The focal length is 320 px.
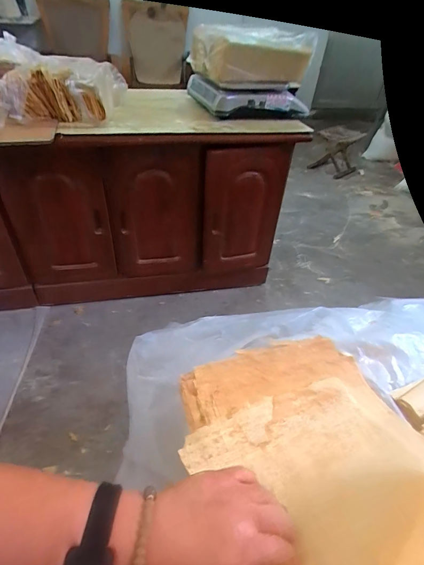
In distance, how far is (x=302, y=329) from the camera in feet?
2.105

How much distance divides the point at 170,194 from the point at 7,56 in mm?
643

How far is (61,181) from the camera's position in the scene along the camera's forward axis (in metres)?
0.971

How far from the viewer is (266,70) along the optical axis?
96.6 cm

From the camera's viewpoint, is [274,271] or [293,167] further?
[293,167]

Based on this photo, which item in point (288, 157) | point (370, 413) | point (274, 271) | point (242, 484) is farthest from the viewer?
point (274, 271)

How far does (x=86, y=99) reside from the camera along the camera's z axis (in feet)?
2.803

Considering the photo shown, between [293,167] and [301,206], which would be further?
[293,167]

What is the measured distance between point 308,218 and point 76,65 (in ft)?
4.609

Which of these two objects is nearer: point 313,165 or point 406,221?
point 406,221

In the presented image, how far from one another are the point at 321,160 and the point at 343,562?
2.635 m

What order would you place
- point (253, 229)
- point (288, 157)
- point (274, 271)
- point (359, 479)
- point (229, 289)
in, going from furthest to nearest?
point (274, 271) > point (229, 289) > point (253, 229) > point (288, 157) > point (359, 479)

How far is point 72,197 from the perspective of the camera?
1.037 meters

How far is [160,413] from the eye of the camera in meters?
0.582

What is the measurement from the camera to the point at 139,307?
136.3cm

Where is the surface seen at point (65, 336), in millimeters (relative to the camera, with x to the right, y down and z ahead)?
(-549, 203, 1209)

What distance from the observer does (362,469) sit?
39.1 centimetres

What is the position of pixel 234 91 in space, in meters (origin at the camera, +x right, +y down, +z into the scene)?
(0.068, -0.583, 0.987)

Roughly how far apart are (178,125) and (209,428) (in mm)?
877

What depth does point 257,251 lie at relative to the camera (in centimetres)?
133.1

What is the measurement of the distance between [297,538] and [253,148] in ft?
3.173

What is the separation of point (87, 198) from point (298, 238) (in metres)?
1.147

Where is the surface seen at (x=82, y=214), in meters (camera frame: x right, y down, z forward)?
(-0.441, -0.230, 1.099)
